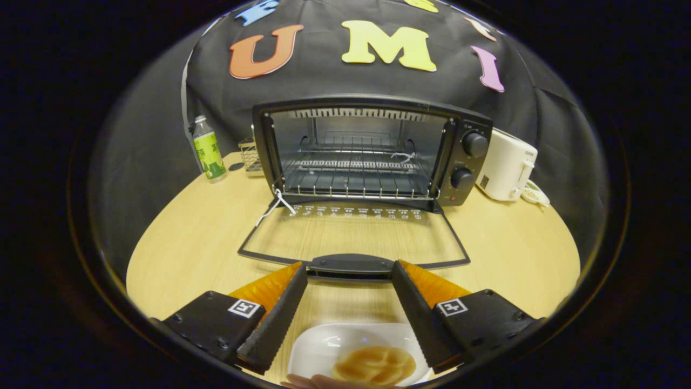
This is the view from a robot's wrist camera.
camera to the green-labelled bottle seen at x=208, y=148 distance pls 12.0 in
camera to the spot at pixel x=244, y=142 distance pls 12.6 in
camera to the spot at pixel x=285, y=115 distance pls 7.5 in
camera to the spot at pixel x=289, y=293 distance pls 3.8 in
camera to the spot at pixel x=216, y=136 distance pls 21.0 in
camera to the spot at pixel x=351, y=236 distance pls 9.5 in
